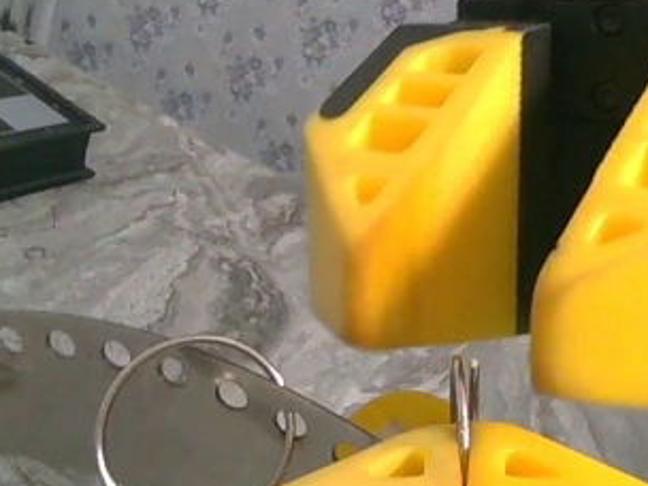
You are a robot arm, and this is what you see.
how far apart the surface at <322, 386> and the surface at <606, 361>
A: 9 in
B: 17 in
B
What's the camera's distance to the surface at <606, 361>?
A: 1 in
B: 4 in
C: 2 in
B
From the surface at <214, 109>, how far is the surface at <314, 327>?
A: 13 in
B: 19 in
A
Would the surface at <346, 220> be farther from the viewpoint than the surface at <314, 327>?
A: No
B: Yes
A
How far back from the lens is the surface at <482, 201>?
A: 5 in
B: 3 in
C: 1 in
A
